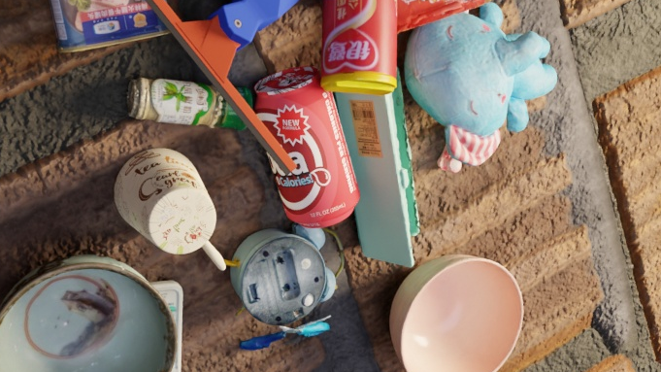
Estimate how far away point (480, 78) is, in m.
0.82
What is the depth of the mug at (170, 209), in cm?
79.9
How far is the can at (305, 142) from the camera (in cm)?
84.1
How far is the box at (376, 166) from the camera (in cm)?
87.2
